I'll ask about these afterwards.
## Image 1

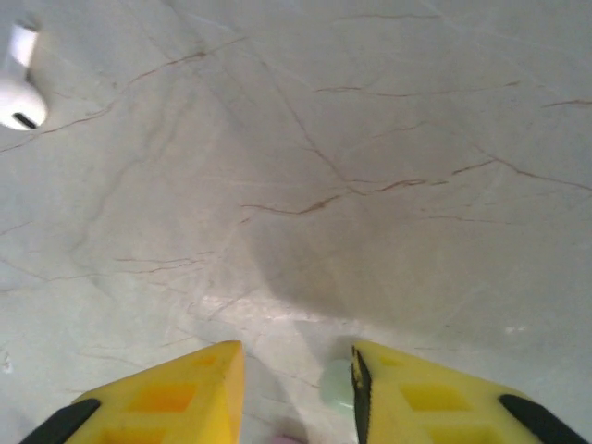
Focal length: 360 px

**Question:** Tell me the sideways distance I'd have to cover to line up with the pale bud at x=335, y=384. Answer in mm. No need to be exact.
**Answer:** right 12 millimeters

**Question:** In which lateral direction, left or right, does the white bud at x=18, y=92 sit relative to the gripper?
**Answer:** left

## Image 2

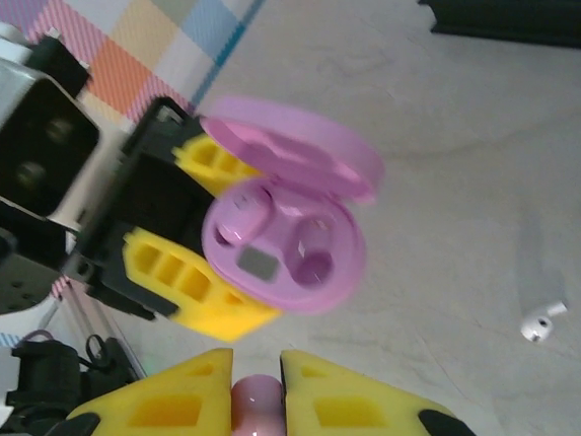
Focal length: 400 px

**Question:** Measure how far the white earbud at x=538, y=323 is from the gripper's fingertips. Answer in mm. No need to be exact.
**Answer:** 242 millimeters

